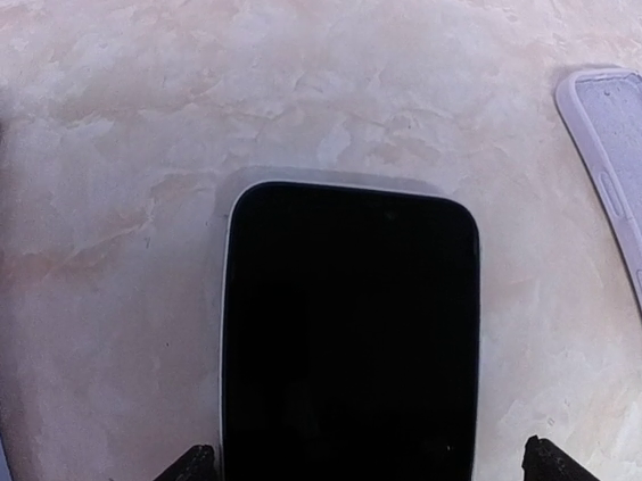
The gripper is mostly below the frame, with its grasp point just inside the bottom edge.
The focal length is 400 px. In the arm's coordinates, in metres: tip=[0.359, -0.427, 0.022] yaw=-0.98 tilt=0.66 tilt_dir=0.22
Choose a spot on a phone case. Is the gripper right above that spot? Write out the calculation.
Phone case: pixel (610, 109)
Going straight down, the gripper lands at: (365, 462)
Offset right in the picture ≈ 0.125 m
Offset up in the picture ≈ 0.132 m
Picture right, in the arm's axes = (cos(yaw), sin(yaw)) = (cos(-0.98), sin(-0.98)) = (0.557, -0.830)
Picture up, in the arm's axes = (-sin(yaw), cos(yaw)) = (0.830, 0.557)
Move = offset right × picture right + offset up × picture up = 0.125 × (0.557, -0.830) + 0.132 × (0.830, 0.557) = (0.179, -0.030) m
Target = tip + move = (0.359, -0.427) + (0.179, -0.030) = (0.538, -0.457) m
Length of the move = √(0.179² + (-0.030)²) = 0.181 m
Lined up (within 0.02 m)? 0.181 ≥ 0.02, so no
